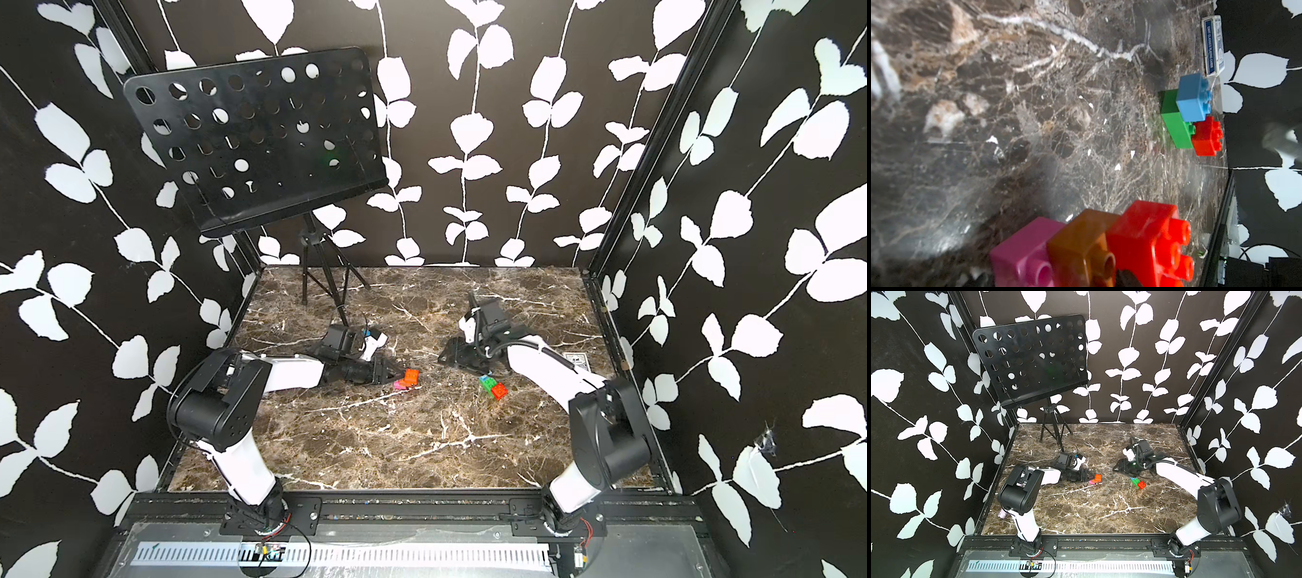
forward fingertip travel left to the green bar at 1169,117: 18 cm
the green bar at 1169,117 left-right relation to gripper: Right
